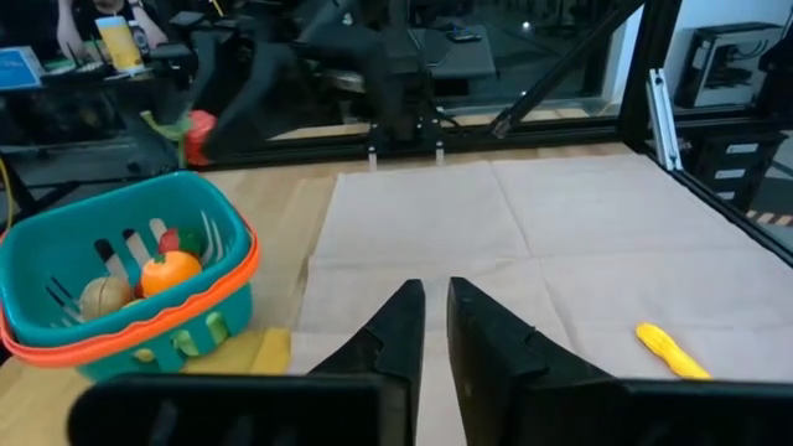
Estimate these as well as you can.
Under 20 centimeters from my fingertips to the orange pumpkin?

no

